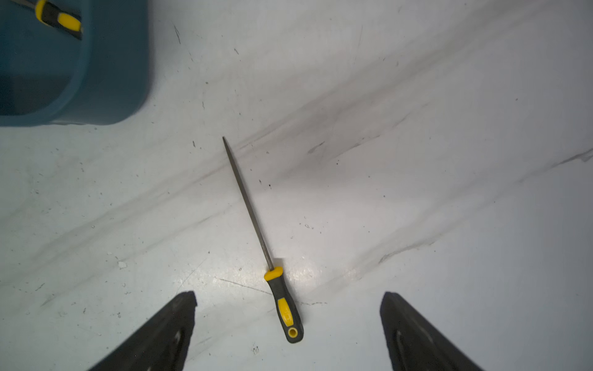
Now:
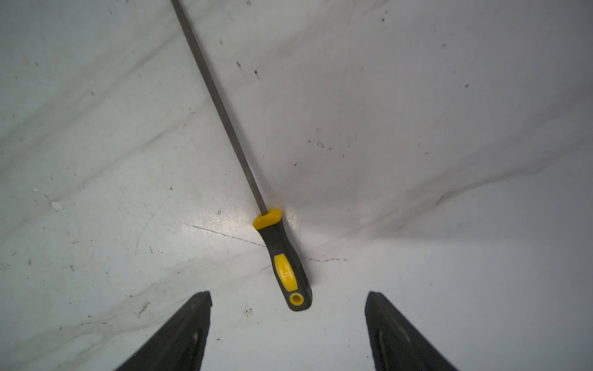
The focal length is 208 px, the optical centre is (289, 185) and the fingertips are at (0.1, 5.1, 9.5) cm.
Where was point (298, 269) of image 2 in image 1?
[294, 310]
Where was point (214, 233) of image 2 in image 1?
[235, 284]
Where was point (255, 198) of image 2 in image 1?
[265, 259]
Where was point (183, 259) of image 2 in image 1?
[210, 305]
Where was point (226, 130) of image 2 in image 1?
[249, 216]
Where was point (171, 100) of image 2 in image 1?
[217, 198]
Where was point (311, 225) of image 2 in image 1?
[302, 278]
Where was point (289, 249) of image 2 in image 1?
[288, 295]
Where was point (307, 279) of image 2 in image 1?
[300, 318]
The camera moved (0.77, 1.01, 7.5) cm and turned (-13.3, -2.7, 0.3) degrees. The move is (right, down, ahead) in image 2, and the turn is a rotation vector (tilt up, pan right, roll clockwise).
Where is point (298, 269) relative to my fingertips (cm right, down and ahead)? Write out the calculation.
Match in image 1: (294, 310)
Lens distortion: small, but non-square pixels can throw off triangulation
Estimated depth ≈ 11.9 cm
Right of the camera ≈ 0.5 cm
Down from the camera ≈ 4.5 cm
From the fingertips = (right, down, depth) - fingertips = (0.5, 4.5, 11.9) - (0.1, 5.1, 9.5) = (0.4, -0.6, 2.4) cm
Would closing now pinch that exact spot? no
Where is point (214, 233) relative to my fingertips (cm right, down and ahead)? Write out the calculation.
Match in image 1: (235, 284)
Lens distortion: small
With the camera's turn undone = (235, 284) rotated by (13.3, 2.7, -0.3) degrees = (249, 229)
Disparity in x = 249 - 214 = 35 px
Pixels from centre = 249 - 289 = -40 px
Depth = (focal length · move right - pixels from centre · move ahead) / disparity = (208 · 0.77 - (-40) · 7.5) / 35 = (160.16 - (-300)) / 35 = 460.16 / 35 = 13.1 cm
Right of the camera ≈ -4.8 cm
Down from the camera ≈ 2.8 cm
From the fingertips = (right, down, depth) - fingertips = (-4.8, 2.8, 13.1) - (0.1, 5.1, 9.5) = (-4.9, -2.3, 3.6) cm
Would closing now pinch that exact spot? no
